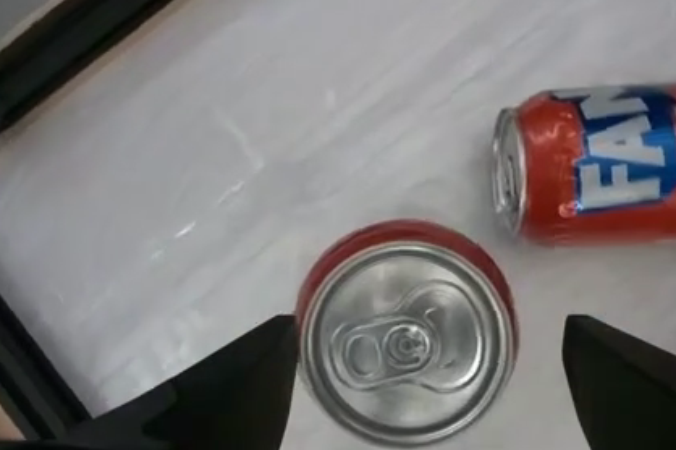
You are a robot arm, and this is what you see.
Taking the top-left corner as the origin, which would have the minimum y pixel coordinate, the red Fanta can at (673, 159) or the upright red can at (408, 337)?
the red Fanta can

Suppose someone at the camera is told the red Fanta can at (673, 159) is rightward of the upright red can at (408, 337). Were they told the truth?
yes

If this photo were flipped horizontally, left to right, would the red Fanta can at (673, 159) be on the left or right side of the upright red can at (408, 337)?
left

